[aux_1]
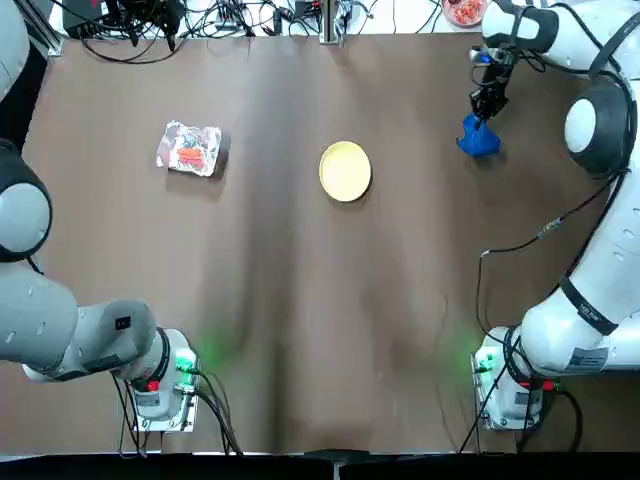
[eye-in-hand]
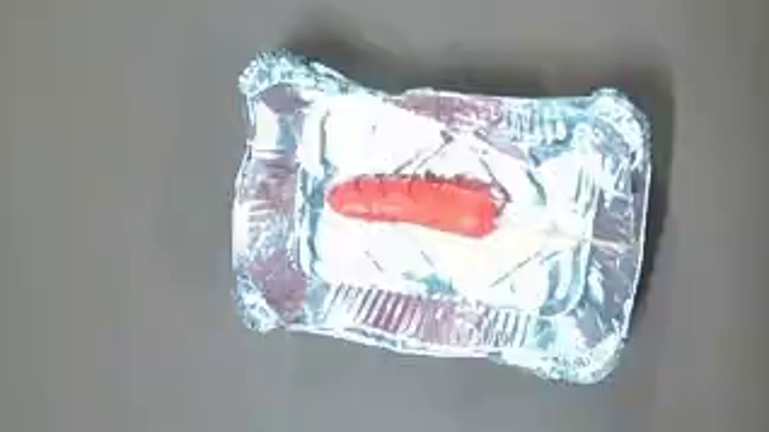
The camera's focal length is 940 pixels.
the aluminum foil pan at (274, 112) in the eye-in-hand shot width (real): 146mm
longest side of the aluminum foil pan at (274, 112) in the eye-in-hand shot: 233mm
